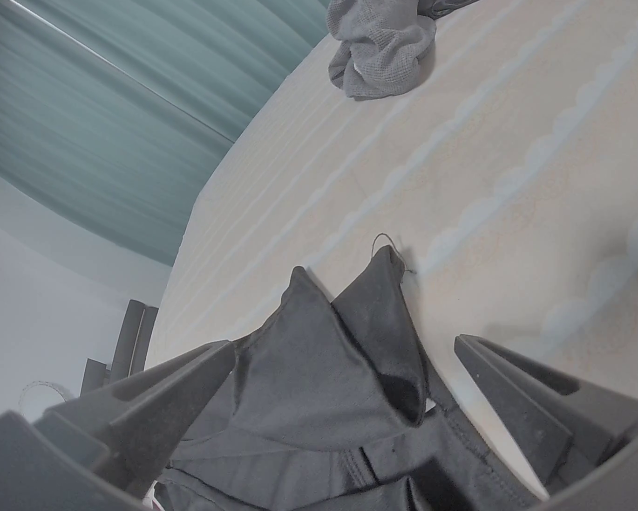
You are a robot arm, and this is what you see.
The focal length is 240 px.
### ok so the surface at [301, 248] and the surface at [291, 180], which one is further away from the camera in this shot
The surface at [291, 180].

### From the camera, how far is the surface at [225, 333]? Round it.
13 inches.

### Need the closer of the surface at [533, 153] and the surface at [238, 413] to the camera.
The surface at [533, 153].

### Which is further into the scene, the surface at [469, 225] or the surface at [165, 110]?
The surface at [165, 110].

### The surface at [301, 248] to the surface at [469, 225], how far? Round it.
7 inches.

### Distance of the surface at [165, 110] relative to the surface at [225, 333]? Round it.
63 inches.

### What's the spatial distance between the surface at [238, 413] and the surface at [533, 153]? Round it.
13 inches.

